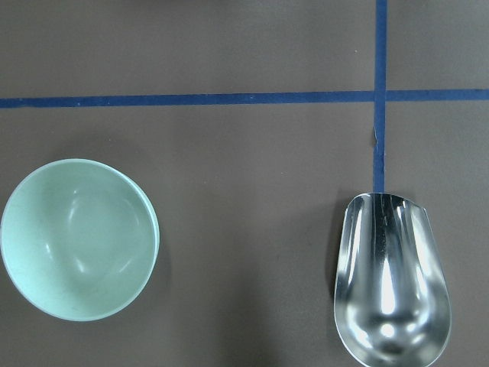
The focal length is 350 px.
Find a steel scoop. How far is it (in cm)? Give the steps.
Pixel: (391, 287)
Opposite edges: (335, 280), (445, 280)
Span in the image = 445 - 335 = 110 px
Actual span: about 9.5 cm
Depth = focal length * actual span / span in the image = 350 * 9.5 / 110 = 30.2 cm
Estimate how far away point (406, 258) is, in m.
0.306
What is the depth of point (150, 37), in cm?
33.8
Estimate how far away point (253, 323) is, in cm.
34.1
